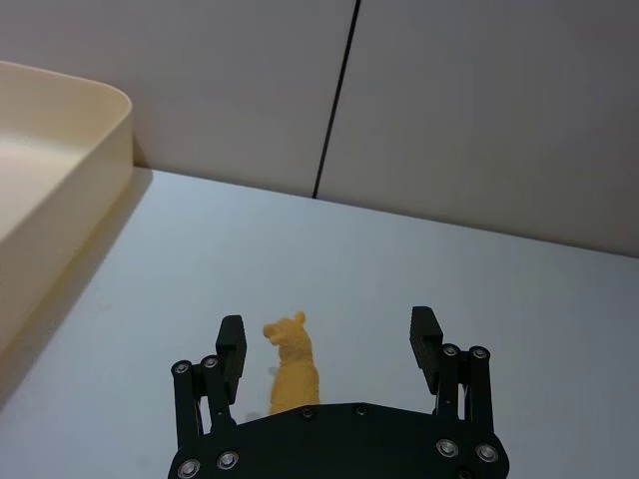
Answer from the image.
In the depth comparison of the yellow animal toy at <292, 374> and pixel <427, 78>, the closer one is the yellow animal toy at <292, 374>.
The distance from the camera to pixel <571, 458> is 261 mm.
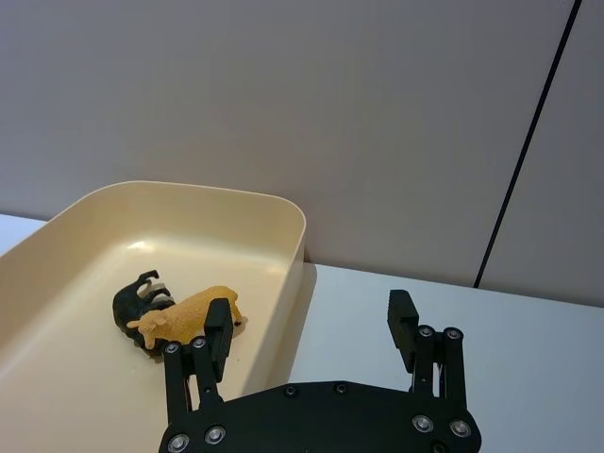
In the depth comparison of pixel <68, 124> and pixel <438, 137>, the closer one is pixel <438, 137>.
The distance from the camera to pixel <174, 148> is 378 mm.
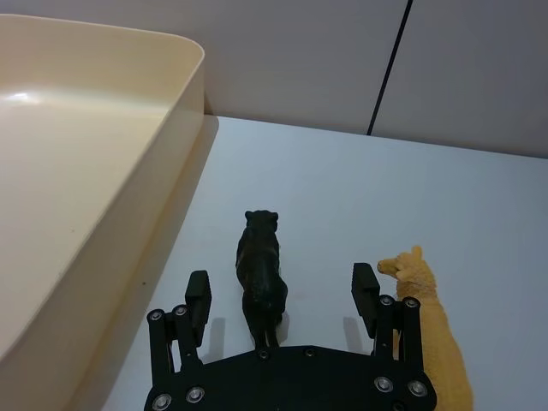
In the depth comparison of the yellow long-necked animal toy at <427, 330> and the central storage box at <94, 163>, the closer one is the yellow long-necked animal toy.
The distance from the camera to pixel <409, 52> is 318 mm.
